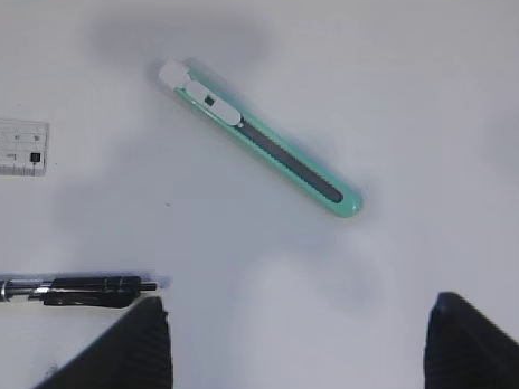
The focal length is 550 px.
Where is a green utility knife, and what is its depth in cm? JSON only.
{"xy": [327, 189], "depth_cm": 29.0}
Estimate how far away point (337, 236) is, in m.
0.295
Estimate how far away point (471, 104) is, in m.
0.305
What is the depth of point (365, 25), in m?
0.309
